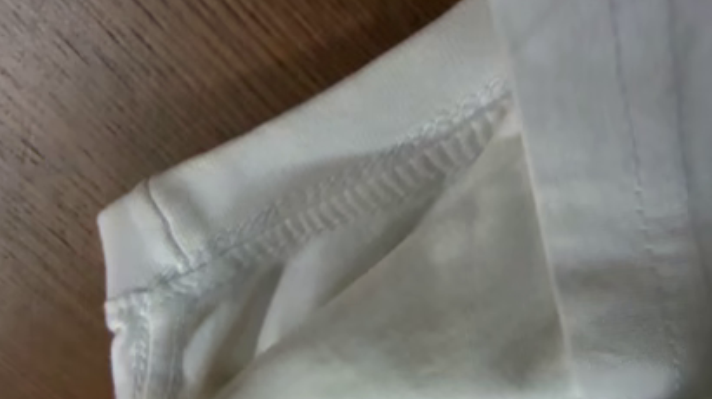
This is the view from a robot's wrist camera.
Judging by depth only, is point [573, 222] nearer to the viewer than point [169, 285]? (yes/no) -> Yes.
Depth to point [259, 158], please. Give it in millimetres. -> 102
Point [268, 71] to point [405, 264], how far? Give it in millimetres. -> 42
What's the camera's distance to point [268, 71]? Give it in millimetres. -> 101
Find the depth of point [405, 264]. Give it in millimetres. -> 100
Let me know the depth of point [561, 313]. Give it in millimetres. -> 89
